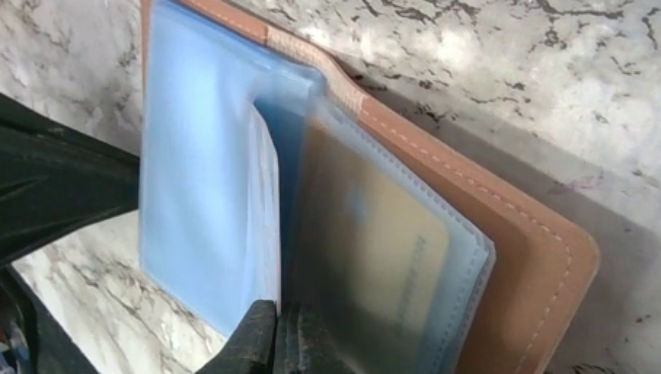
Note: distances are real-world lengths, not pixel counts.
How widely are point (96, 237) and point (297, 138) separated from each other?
0.177 m

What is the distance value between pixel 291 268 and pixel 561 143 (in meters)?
0.081

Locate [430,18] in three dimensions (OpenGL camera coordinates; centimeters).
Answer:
(2.0, 3.4, -13.2)

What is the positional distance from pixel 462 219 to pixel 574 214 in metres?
0.021

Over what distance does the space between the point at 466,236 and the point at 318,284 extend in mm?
51

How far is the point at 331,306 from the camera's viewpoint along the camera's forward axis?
162 millimetres

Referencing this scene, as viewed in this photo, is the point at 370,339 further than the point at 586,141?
Yes

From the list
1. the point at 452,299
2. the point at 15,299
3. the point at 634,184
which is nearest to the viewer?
the point at 634,184

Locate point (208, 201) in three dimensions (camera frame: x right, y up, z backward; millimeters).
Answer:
(-36, -5, -188)

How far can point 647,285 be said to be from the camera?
0.112m

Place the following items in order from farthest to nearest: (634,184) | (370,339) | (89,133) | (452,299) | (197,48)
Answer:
(89,133) → (197,48) → (370,339) → (452,299) → (634,184)

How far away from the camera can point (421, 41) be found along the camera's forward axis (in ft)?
0.441

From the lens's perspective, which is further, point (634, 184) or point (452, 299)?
point (452, 299)

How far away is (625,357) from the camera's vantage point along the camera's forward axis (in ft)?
0.389

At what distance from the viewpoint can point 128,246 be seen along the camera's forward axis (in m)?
0.274

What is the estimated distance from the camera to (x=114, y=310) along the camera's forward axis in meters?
0.309

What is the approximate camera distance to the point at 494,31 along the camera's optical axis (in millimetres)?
122

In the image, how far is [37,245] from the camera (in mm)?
219

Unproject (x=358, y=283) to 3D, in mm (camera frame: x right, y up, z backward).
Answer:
(7, -23, -152)

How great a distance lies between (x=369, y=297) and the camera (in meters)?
0.151

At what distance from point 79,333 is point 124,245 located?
0.119m

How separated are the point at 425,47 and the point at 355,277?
0.183ft

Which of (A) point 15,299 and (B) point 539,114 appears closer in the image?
(B) point 539,114
